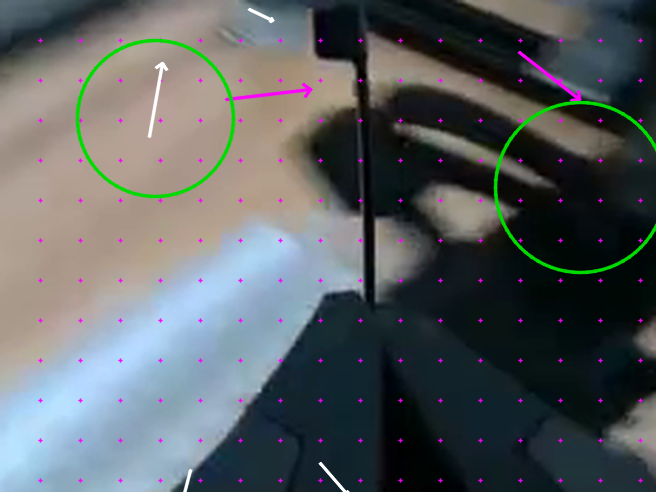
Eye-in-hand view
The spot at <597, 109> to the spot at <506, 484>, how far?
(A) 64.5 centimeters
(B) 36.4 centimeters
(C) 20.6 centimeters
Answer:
A
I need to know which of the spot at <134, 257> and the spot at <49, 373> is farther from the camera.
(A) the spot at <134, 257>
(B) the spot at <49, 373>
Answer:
A
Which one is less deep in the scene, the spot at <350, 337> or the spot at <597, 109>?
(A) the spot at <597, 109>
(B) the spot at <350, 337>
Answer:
B
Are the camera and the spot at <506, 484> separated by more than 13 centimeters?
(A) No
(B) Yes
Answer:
A
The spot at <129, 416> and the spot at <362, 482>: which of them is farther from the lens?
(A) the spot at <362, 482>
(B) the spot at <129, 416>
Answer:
B
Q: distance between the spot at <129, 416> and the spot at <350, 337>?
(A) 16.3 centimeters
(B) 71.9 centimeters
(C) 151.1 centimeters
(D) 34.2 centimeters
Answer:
D
